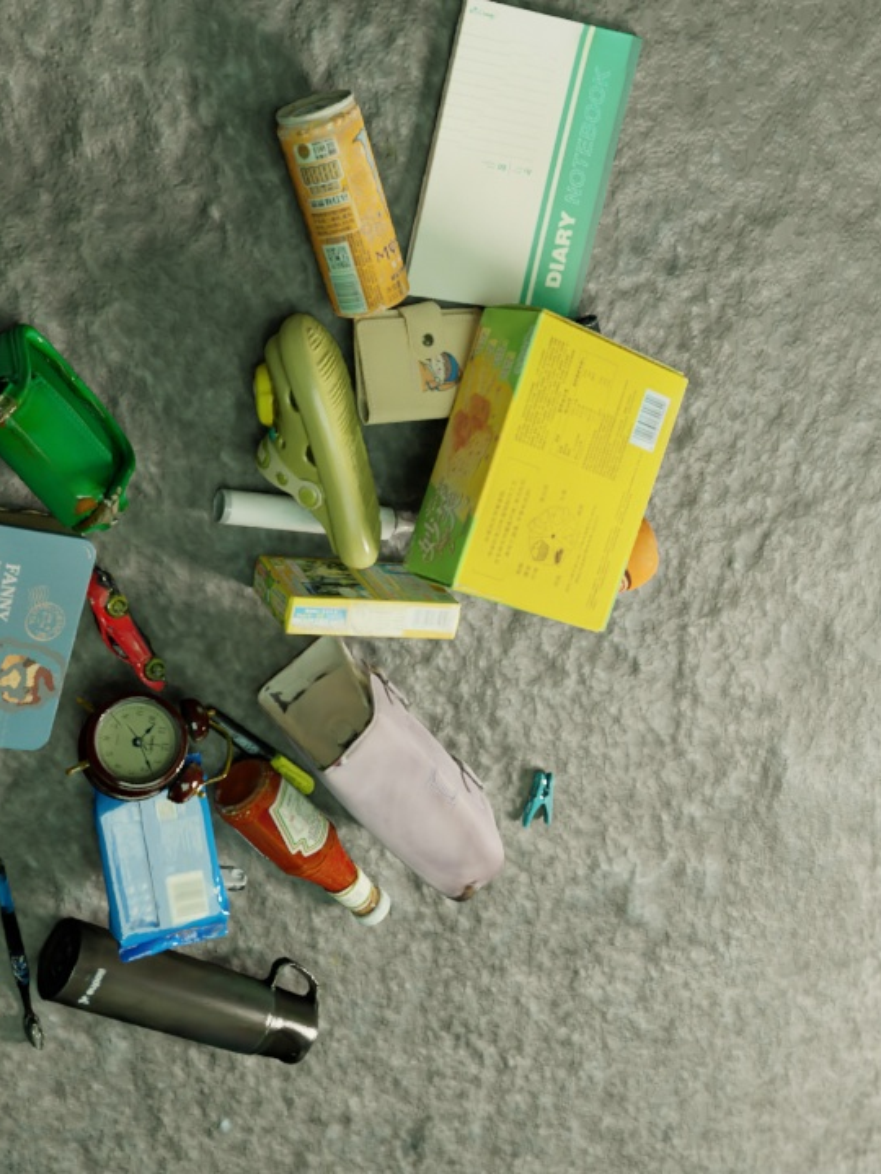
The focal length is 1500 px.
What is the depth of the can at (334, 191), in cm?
103.4
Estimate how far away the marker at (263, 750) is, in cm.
121.0
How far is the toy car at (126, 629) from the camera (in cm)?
110.7
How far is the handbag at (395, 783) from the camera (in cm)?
118.3
